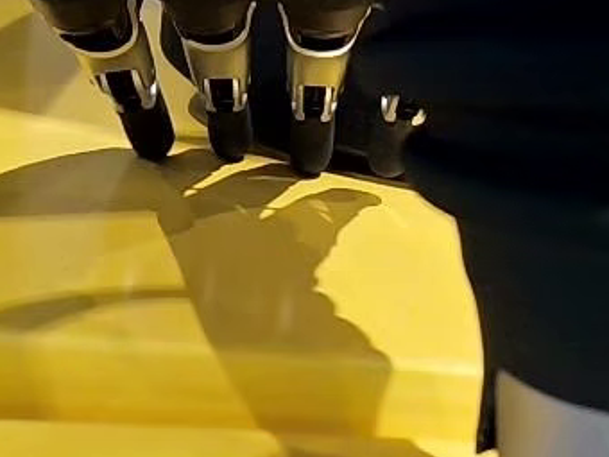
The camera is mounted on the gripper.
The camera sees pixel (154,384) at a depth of 10.3 cm.
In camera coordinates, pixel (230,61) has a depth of 16.2 cm.
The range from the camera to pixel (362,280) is 14.5 cm.
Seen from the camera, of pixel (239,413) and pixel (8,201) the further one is pixel (8,201).
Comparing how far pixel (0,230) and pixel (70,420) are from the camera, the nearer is pixel (70,420).
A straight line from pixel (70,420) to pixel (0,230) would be 5.3 cm long.
